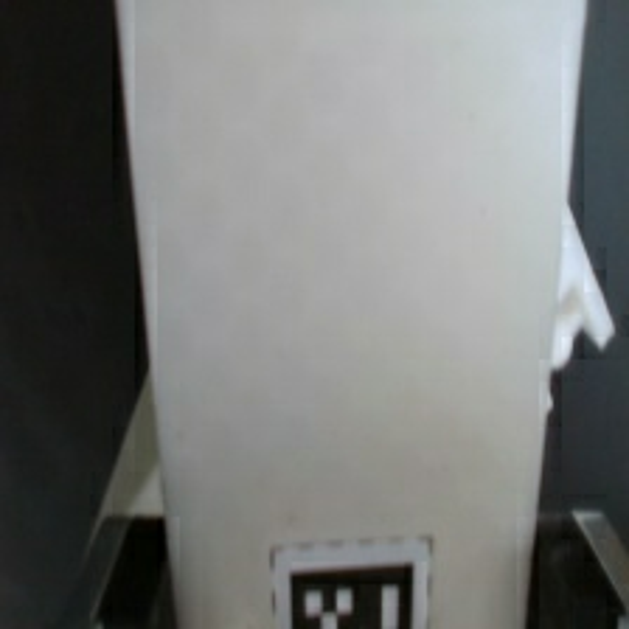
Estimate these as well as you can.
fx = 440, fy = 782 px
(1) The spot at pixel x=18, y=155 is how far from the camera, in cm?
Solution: 20.9 centimeters
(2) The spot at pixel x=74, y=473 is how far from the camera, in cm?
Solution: 24.2 centimeters
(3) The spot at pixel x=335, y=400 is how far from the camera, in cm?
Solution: 6.6 centimeters
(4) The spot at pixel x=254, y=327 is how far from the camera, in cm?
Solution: 6.3 centimeters
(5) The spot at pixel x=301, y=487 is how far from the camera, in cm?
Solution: 6.8 centimeters
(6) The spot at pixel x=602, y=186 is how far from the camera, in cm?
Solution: 24.5 centimeters
